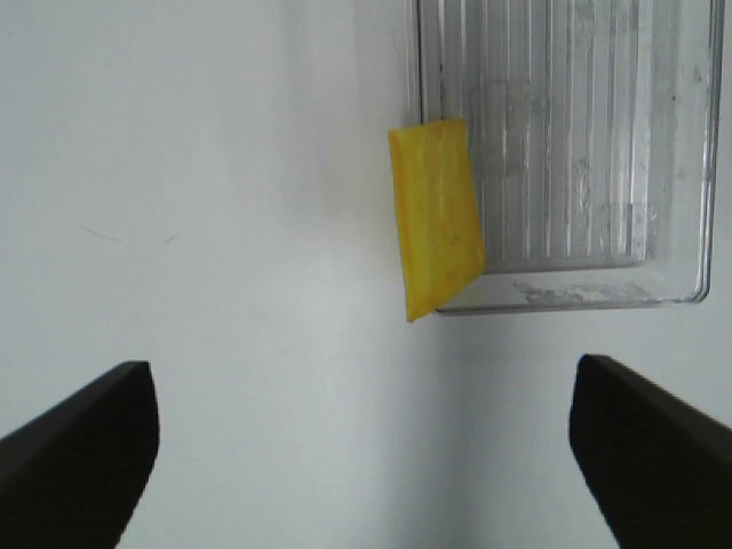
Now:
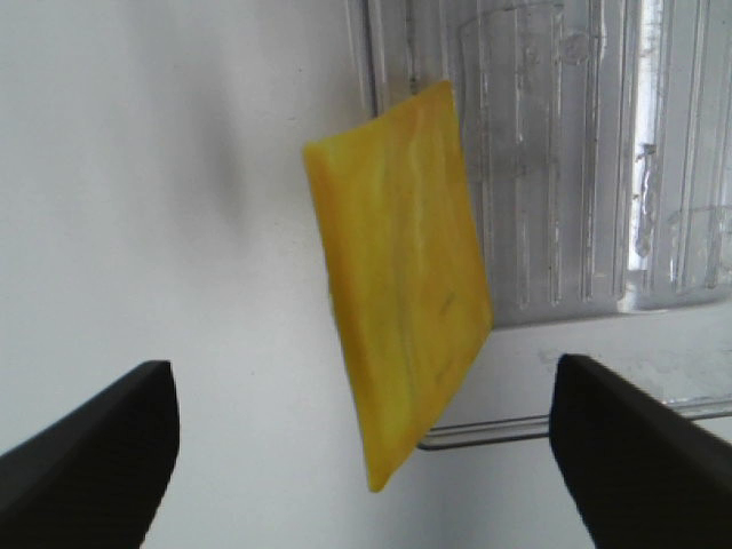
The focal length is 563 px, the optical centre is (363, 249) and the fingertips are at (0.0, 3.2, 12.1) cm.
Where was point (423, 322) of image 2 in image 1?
[440, 239]
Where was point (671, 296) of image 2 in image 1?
[601, 260]
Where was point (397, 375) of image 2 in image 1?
[425, 260]
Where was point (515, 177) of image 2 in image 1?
[501, 176]
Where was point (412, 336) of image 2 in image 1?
[433, 243]
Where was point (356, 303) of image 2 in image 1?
[407, 209]
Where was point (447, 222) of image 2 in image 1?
[458, 192]
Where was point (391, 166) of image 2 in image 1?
[428, 150]
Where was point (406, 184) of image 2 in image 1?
[436, 163]
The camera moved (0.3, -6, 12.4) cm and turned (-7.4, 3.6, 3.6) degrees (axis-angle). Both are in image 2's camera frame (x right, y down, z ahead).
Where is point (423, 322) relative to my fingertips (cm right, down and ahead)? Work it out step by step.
Same point in image 1: (440, 239)
Lens distortion: small
Without the rotation = (440, 239) rotated by (7.4, -3.6, -3.6) degrees = (402, 162)
Parallax in y = 162 - 322 = -160 px
Pixels from centre = 162 - 249 = -87 px
Depth = (focal length * move down - pixels from centre * move ahead) / parallax = (563 * (-6) - (-87) * 12.4) / (-160) = (-3378 - (-1078.8)) / (-160) = -2299.2 / (-160) = 14.4 cm
Right of the camera = (x - centre x) * depth / focal length = (423 - 363) * 14.4 / 563 = 1.5 cm
Down from the camera = (y - centre y) * depth / focal length = (322 - 249) * 14.4 / 563 = 1.9 cm
Offset = (right, down, depth) - fingertips = (1.5, 1.9, 14.4) - (0.0, 3.2, 12.1) = (1.5, -1.3, 2.3) cm
Between the fingers? no
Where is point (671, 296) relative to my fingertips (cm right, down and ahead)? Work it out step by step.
Same point in image 1: (601, 260)
Lens distortion: small
Without the rotation = (601, 260) rotated by (7.4, -3.6, -3.6) degrees = (560, 174)
Parallax in y = 174 - 296 = -122 px
Pixels from centre = 174 - 249 = -75 px
Depth = (focal length * move down - pixels from centre * move ahead) / parallax = (563 * (-6) - (-75) * 12.4) / (-122) = (-3378 - (-930)) / (-122) = -2448 / (-122) = 20.1 cm
Right of the camera = (x - centre x) * depth / focal length = (671 - 363) * 20.1 / 563 = 11.0 cm
Down from the camera = (y - centre y) * depth / focal length = (296 - 249) * 20.1 / 563 = 1.7 cm
Offset = (right, down, depth) - fingertips = (11.0, 1.7, 20.1) - (0.0, 3.2, 12.1) = (11.0, -1.5, 8.0) cm
Between the fingers? no
